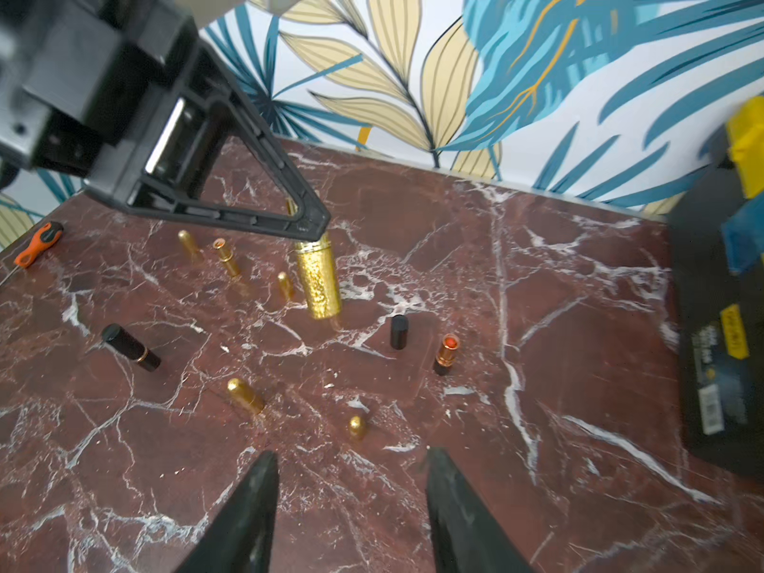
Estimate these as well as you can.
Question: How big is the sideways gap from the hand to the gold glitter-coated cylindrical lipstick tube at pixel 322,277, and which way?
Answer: Best guess: 1.6 centimeters to the left.

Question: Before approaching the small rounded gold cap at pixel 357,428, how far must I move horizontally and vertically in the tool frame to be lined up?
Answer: Move 0.5 centimeters to the right and 17.3 centimeters down.

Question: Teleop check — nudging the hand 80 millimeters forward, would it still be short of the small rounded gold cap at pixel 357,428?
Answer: Yes

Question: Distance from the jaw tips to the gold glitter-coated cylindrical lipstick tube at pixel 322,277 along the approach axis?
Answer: 8.5 centimeters or so.

